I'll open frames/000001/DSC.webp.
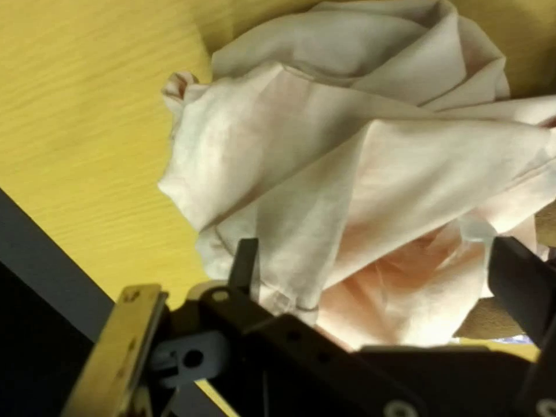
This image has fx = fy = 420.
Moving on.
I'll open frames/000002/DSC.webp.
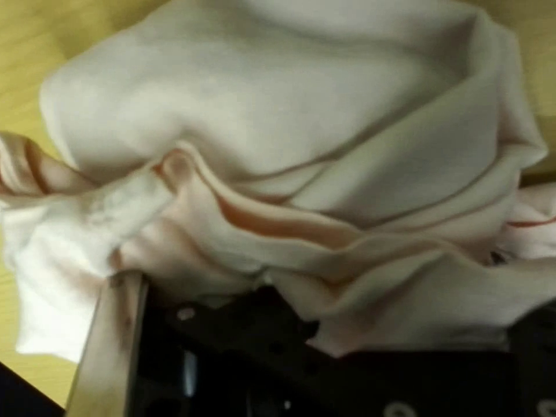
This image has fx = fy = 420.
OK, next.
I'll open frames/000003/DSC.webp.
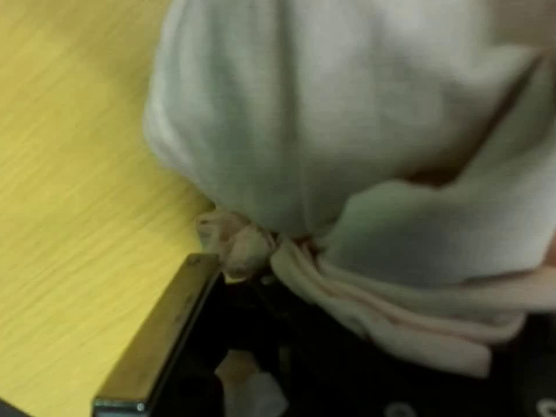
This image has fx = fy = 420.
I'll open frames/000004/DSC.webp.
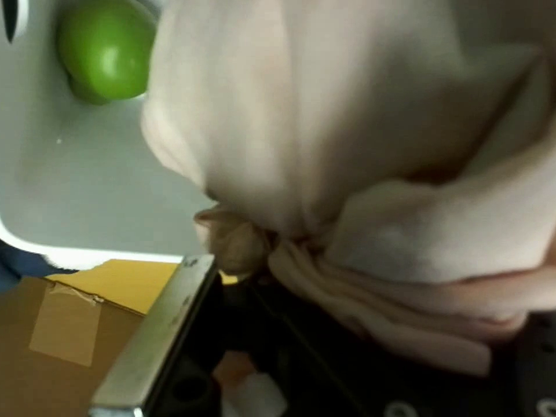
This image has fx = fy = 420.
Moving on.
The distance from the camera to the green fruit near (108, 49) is 24.9 cm.
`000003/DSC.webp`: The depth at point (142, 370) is 8.8 cm.
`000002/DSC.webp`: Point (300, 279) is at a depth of 11.3 cm.
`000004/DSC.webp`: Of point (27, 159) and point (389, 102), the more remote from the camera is point (27, 159).
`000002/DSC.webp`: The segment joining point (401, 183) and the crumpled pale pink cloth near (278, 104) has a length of 4.0 cm.
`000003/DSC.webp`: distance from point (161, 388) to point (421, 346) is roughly 5.4 cm
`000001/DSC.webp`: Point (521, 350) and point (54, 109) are 44.0 cm apart.
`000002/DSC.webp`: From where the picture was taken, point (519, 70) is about 12.5 cm away.
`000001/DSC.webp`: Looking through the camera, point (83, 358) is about 209.9 cm away.
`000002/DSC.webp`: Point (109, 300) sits 11.0 cm from the camera.
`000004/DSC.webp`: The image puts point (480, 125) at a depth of 8.4 cm.
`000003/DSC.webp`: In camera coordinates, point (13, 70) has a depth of 18.8 cm.
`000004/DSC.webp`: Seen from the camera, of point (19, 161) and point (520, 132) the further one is point (19, 161).
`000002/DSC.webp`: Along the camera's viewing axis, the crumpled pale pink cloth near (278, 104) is 11.8 cm out.
